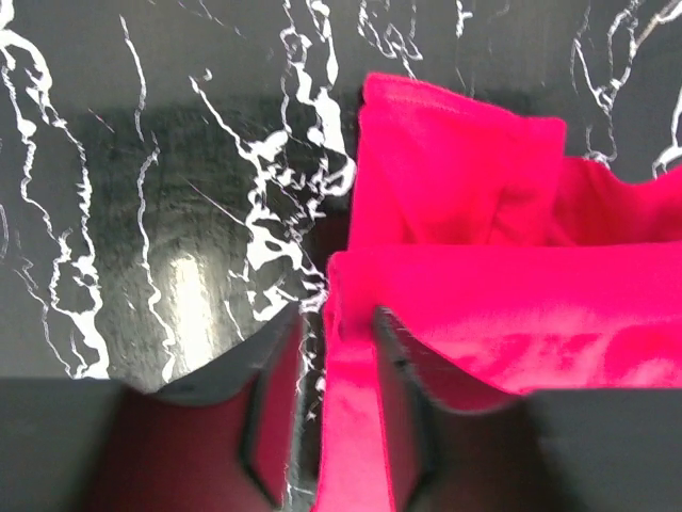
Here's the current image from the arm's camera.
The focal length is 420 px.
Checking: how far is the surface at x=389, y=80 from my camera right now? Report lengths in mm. 189 mm
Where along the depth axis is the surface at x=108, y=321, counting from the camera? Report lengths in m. 0.213 m
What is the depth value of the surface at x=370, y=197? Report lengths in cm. 19.8 cm
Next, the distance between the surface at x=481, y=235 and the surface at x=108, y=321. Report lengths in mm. 193 mm
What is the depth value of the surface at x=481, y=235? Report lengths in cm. 19.9 cm
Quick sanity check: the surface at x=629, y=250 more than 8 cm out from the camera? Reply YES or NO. YES
